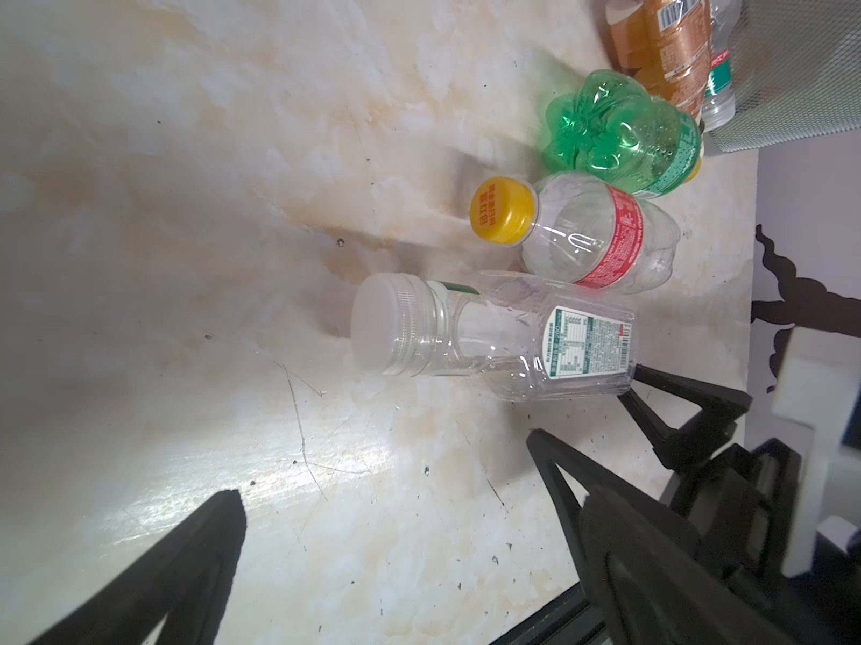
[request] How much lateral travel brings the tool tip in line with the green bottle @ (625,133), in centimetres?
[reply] right 12.9 centimetres
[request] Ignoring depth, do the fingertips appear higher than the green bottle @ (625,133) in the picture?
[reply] no
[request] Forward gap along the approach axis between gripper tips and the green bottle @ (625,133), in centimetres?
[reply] 16.8 centimetres
